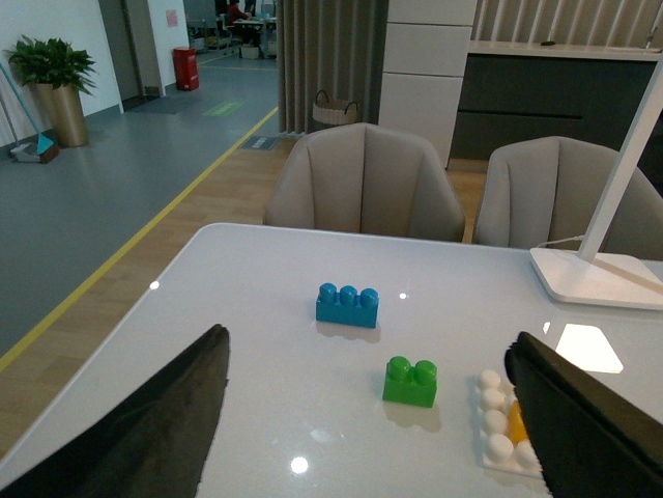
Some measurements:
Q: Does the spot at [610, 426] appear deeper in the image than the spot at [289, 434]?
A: No
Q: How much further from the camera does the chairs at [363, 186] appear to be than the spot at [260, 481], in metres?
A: 0.573 m
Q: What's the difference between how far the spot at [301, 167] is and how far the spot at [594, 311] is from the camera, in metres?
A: 0.276 m
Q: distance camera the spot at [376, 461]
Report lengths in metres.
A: 0.456 m
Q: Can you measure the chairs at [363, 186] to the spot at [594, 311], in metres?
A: 0.548 m
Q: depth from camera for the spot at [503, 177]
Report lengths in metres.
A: 0.969 m
